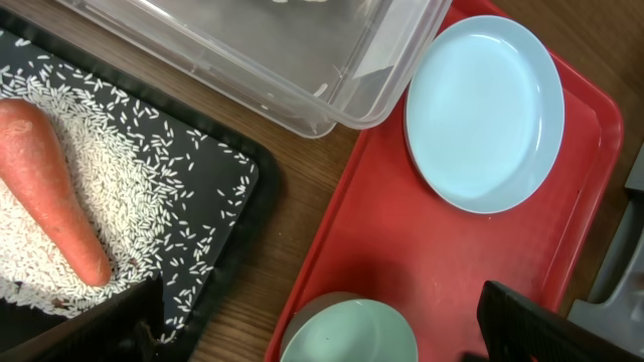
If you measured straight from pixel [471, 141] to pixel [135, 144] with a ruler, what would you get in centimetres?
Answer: I'd say 29.8 centimetres.
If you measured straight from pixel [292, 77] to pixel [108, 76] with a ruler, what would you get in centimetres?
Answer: I'd say 13.3 centimetres.
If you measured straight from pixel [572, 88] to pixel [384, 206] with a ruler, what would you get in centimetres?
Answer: I'd say 25.9 centimetres.
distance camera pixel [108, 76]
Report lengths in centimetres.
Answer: 22.8 centimetres.
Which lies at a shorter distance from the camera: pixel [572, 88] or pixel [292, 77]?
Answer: Pixel [292, 77], it seems.
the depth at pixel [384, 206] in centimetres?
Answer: Approximately 30.3 centimetres.
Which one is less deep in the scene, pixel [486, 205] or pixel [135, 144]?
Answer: Pixel [135, 144] is closest.
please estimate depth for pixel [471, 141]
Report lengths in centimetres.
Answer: I'd say 32.3 centimetres.
